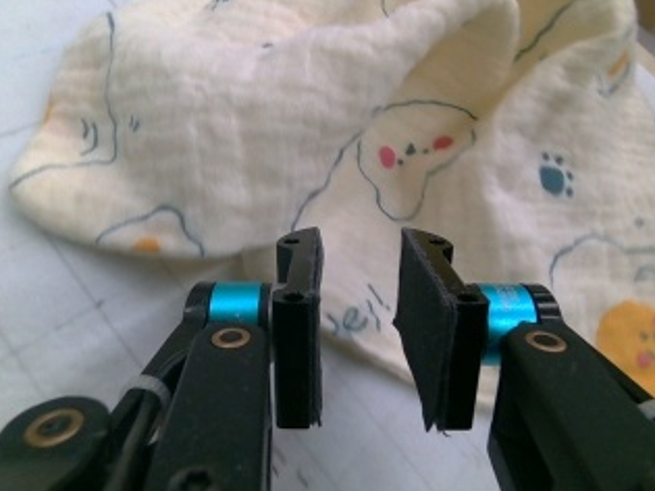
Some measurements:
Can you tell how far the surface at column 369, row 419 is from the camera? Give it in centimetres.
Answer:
Roughly 12.6 centimeters from the viewpoint.
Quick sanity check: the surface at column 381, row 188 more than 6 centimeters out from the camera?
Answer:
Yes
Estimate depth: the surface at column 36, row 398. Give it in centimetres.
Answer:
The surface at column 36, row 398 sits about 9.7 centimeters away.
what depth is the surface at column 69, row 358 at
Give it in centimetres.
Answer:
Roughly 10.3 centimeters from the viewpoint.
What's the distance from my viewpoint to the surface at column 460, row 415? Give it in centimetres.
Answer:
I'd estimate 7.5 centimeters.
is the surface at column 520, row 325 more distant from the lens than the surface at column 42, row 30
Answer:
No
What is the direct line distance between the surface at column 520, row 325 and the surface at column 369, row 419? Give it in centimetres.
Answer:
Close to 6.5 centimeters.
